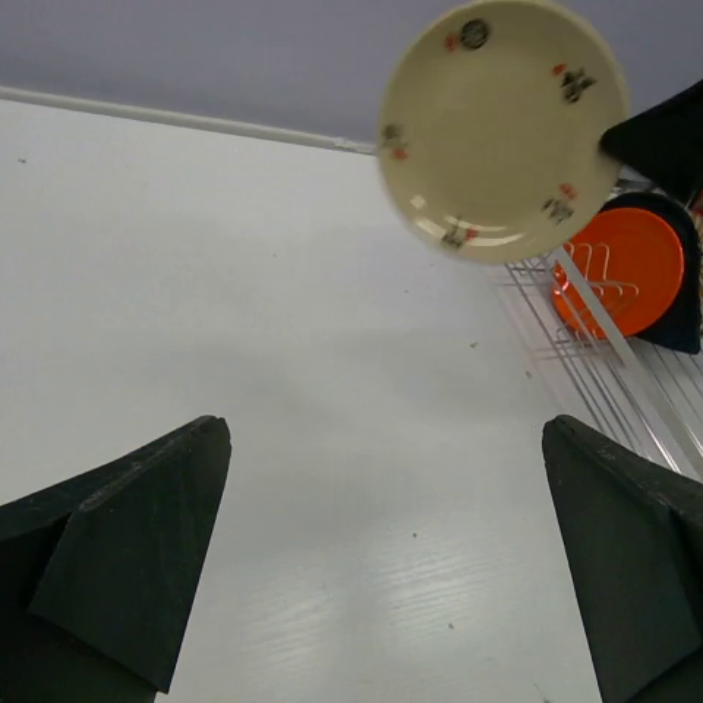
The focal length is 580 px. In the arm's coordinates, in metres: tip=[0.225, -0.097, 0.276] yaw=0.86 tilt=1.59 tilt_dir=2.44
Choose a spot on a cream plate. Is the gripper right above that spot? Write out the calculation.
Cream plate: at (503, 98)
Going straight down, the gripper lands at: (227, 658)
Gap right in the image: about 0.072 m
Gap up in the image: about 0.256 m
Image right, in the arm's axes = (cos(yaw), sin(yaw)) = (cos(0.86), sin(0.86)) = (0.652, 0.758)
Image up, in the arm's axes = (-sin(yaw), cos(yaw)) = (-0.758, 0.652)
Move = gap right * image right + gap up * image up = 0.072 * (0.652, 0.758) + 0.256 * (-0.758, 0.652) = (-0.147, 0.221) m
Target = tip + move = (0.225, -0.097) + (-0.147, 0.221) = (0.078, 0.124) m
Distance to move = sqrt((-0.147)^2 + 0.221^2) = 0.265 m
Lined up (within 0.02 m)? 0.265 >= 0.02, so no
